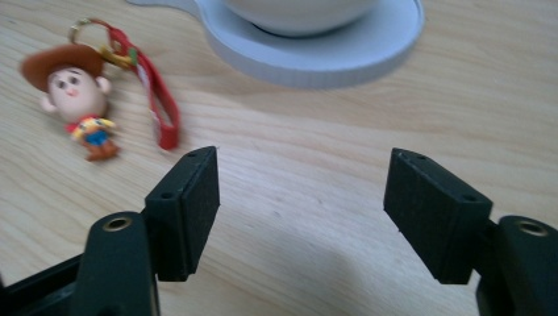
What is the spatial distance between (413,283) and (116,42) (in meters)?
0.23

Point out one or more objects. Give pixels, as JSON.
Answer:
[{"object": "red strap", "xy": [158, 99]}]

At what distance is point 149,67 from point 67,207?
0.09 m

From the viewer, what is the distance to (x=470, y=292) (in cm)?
12.0

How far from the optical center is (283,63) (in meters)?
0.18

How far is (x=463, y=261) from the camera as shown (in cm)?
6.9

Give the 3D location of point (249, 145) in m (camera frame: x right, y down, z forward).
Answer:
(-0.016, -0.007, 0.162)

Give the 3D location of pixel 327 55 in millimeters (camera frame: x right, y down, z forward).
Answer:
(31, -66, 185)

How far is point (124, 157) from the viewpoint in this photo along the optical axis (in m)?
0.16

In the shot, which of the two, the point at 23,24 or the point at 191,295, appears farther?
the point at 23,24

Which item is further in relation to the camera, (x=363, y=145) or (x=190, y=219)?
(x=363, y=145)

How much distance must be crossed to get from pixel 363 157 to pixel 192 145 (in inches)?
3.78

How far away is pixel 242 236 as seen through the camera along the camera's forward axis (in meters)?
0.13

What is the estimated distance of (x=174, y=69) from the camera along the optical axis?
0.20 meters

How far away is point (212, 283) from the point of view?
0.12m

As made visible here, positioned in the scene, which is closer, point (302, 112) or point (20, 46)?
point (302, 112)

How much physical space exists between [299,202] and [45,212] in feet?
0.41

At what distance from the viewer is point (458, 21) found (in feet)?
0.77
